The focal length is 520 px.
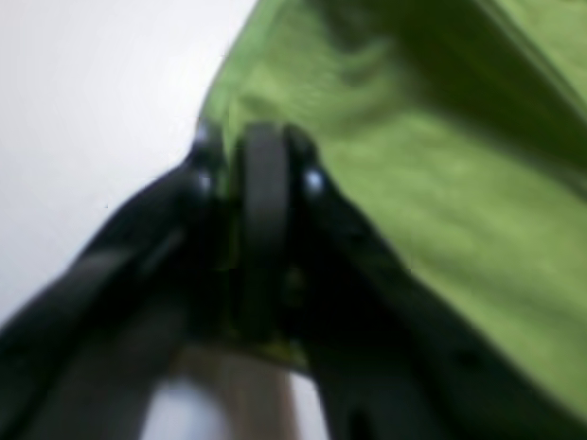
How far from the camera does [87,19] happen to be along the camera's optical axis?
126 mm

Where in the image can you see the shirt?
(571, 130)

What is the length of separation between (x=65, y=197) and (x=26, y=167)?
12 mm

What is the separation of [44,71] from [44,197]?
0.033 meters

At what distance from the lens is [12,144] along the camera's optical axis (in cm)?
11.5

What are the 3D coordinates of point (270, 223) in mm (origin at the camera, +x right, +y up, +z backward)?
(-5, -1, -98)

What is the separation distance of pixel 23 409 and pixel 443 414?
45 mm

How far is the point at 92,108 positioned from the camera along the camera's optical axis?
122mm

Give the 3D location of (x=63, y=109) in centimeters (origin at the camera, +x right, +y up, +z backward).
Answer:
(-5.7, 2.7, -12.0)

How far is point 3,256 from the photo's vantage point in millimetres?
110

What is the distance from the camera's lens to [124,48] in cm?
12.7

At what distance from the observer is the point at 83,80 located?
123 mm

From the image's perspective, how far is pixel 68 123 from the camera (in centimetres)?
12.0

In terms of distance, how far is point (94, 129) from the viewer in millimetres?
121
